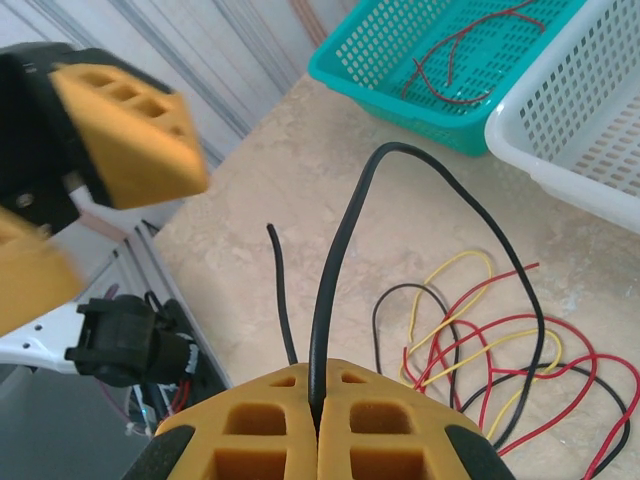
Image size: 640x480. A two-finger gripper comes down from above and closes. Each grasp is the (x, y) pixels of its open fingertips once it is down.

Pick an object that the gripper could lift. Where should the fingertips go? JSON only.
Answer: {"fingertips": [[275, 330], [298, 320]]}

